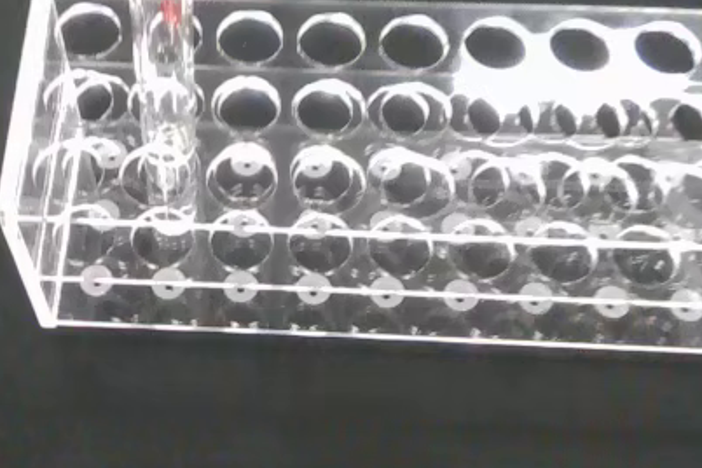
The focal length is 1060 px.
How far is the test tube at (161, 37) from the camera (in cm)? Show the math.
Real size: about 1.6 cm
Edges: (133, 38), (192, 37)
Size in pixels = sqrt((192 - 133)^2 + (38 - 37)^2) = 59 px
Distance = focal length * real size / size in pixels = 1060 * 1.6 / 59 = 28.7 cm
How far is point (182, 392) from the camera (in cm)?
34.0
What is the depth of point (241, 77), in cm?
31.7
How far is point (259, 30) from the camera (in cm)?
32.8
